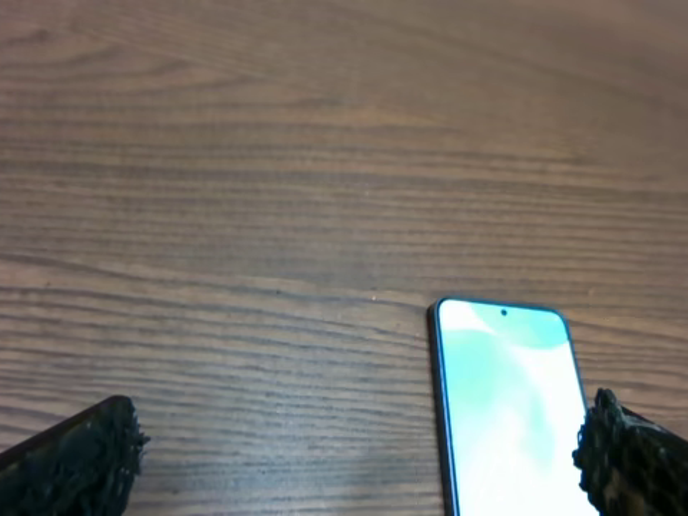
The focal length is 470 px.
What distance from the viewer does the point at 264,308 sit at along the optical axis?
19.8 cm

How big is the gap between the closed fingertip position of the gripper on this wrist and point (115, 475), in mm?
48

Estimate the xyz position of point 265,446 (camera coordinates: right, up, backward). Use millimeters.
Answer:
(-29, -70, -174)

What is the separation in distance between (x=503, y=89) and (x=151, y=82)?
23.1cm

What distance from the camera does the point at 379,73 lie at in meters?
0.29

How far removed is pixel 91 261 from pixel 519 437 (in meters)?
0.19

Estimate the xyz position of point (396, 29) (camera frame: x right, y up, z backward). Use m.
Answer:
(0.036, 0.158, -0.319)

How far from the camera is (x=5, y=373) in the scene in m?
0.16

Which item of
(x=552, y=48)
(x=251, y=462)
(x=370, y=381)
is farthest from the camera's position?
(x=552, y=48)

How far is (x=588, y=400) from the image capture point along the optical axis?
0.23 meters

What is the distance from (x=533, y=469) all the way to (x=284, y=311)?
0.13m

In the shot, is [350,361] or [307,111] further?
[307,111]

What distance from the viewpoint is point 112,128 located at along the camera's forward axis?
21.7cm

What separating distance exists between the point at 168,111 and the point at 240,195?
0.06 metres

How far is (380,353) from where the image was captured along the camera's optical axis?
8.04 inches

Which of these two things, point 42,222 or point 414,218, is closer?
point 42,222

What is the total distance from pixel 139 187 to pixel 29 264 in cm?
5.2

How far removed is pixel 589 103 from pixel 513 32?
0.08 m

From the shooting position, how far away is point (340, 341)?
0.20 m

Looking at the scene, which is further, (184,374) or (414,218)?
(414,218)

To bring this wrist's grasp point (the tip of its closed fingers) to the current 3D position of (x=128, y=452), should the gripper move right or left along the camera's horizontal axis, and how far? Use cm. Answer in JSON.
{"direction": "left", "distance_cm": 4.7}

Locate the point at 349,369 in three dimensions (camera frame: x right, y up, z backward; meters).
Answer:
(0.002, -0.047, -0.197)

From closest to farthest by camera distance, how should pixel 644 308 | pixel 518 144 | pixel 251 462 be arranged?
pixel 251 462 < pixel 644 308 < pixel 518 144

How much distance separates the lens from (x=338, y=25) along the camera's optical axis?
301 mm

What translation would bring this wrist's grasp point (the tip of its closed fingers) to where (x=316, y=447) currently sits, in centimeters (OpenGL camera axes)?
(-1.5, -3.9, -8.4)

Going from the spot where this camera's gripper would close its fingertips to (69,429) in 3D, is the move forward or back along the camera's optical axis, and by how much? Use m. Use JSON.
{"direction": "back", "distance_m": 0.017}

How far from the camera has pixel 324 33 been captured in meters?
0.29
